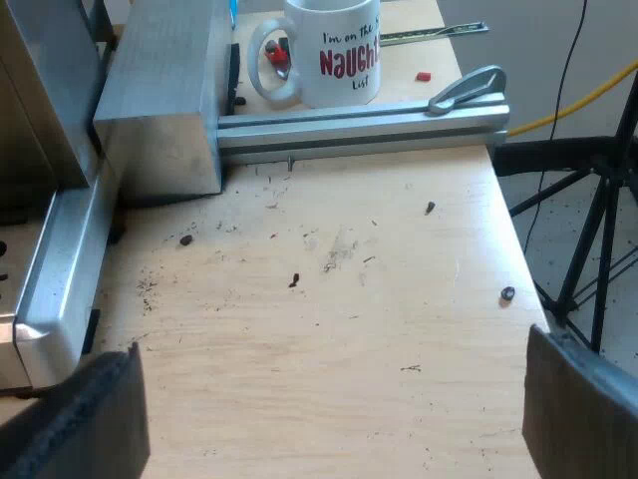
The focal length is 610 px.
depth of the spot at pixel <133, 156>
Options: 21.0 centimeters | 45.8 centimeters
45.8 centimeters
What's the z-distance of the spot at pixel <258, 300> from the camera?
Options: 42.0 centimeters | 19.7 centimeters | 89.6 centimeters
42.0 centimeters
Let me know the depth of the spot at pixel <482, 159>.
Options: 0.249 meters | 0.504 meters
0.504 meters
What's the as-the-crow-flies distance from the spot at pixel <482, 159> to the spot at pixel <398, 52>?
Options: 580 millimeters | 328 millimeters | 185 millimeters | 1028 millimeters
185 millimeters
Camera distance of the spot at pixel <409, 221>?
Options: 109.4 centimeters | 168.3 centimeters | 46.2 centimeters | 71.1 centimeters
46.2 centimeters
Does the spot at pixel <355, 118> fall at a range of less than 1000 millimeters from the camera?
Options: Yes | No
Yes
